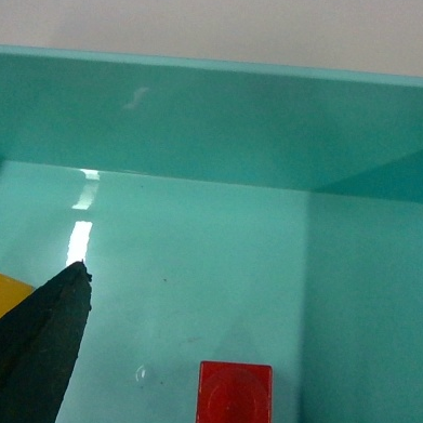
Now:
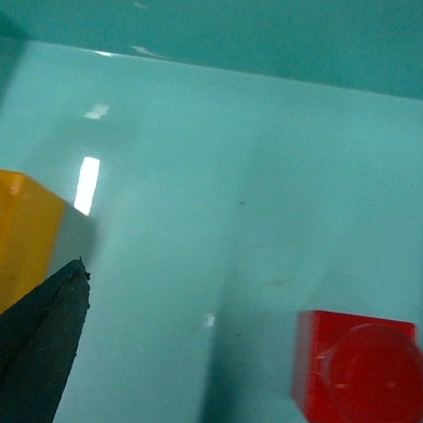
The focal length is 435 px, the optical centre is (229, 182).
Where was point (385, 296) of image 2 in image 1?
[273, 346]
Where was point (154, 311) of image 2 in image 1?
[99, 368]
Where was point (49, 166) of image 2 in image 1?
[20, 259]
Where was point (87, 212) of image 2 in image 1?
hidden
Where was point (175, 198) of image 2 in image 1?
[116, 279]
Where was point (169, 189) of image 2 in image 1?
[111, 272]
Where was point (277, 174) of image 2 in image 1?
[192, 255]
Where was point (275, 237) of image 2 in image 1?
[191, 305]
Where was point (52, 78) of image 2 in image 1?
[22, 189]
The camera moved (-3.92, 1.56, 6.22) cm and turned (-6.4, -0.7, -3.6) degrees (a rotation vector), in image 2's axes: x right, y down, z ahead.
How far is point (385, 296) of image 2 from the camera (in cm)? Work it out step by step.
Same point in image 1: (273, 346)
Lens distortion: small
Corrected for the turn = (273, 346) rotated by (6.4, 0.7, 3.6) degrees = (268, 295)
Shift in x = 268 − 385 = -117 px
Pixels from centre = 268 − 229 = 39 px
Depth = (focal length × move right − pixels from centre × move ahead) ÷ shift = (435 × (-3.92) − 39 × 6.22) ÷ (-117) = (-1705.2 − 242.58) ÷ (-117) = -1947.78 ÷ (-117) = 16.6 cm
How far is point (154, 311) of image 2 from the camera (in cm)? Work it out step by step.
Same point in image 1: (99, 368)
Lens distortion: small
Corrected for the turn = (99, 368) rotated by (6.4, 0.7, 3.6) degrees = (100, 305)
Shift in x = 100 − 154 = -54 px
Pixels from centre = 100 − 229 = -129 px
Depth = (focal length × move right − pixels from centre × move ahead) ÷ shift = (435 × (-3.92) − (-129) × 6.22) ÷ (-54) = (-1705.2 − (-802.38)) ÷ (-54) = -902.82 ÷ (-54) = 16.7 cm
